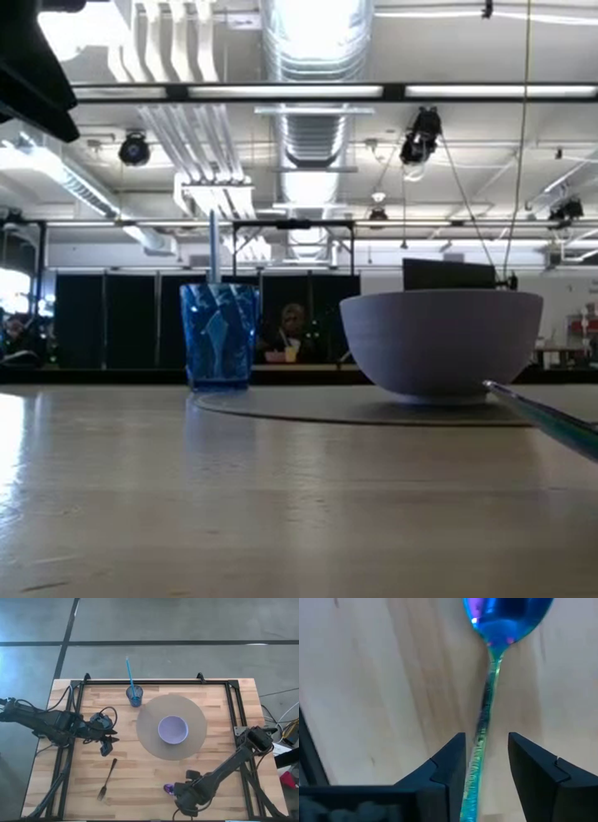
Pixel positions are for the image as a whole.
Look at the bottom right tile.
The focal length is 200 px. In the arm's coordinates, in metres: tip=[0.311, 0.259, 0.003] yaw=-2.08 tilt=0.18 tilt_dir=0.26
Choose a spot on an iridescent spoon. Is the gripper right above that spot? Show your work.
Iridescent spoon: at (491, 672)
Going straight down, the gripper lands at: (492, 736)
Offset right in the image ≈ -0.001 m
Offset up in the image ≈ 0.037 m
Image right, in the arm's axes = (cos(yaw), sin(yaw)) = (cos(-2.08), sin(-2.08)) = (-0.487, -0.873)
Image up, in the arm's axes = (-sin(yaw), cos(yaw)) = (0.873, -0.487)
Move = offset right * image right + offset up * image up = -0.001 * (-0.487, -0.873) + 0.037 * (0.873, -0.487) = (0.033, -0.017) m
Target = tip + move = (0.311, 0.259) + (0.033, -0.017) = (0.344, 0.242) m
Length of the move = sqrt(0.033^2 + (-0.017)^2) = 0.037 m
Lined up (within 0.02 m)? 0.037 >= 0.02, so no
